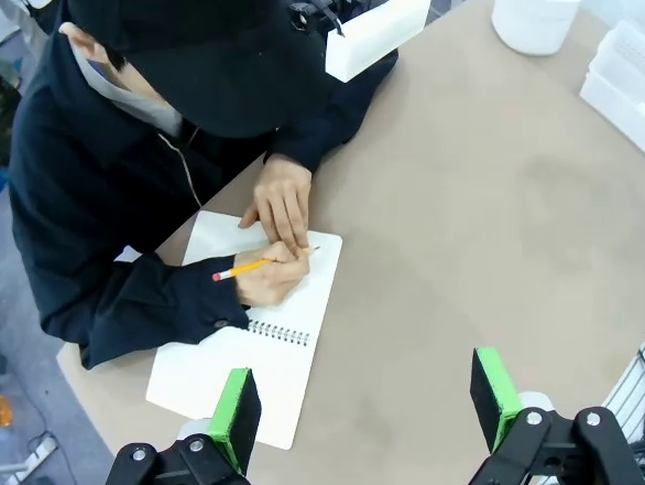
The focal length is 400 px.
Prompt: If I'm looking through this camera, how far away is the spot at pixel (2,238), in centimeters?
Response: 165

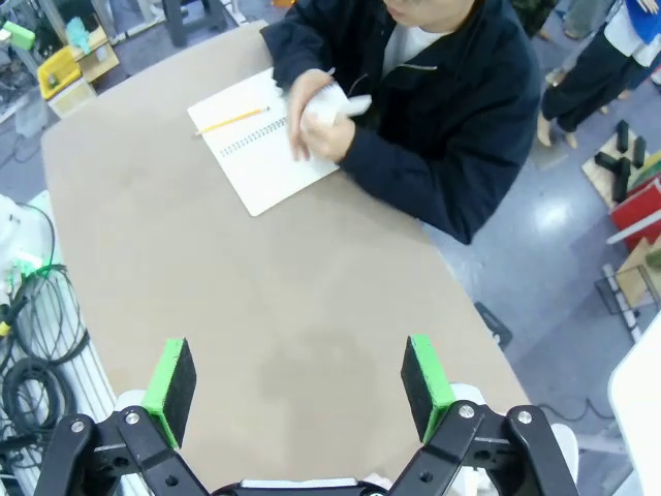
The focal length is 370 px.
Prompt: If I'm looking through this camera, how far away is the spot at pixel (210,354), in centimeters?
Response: 55

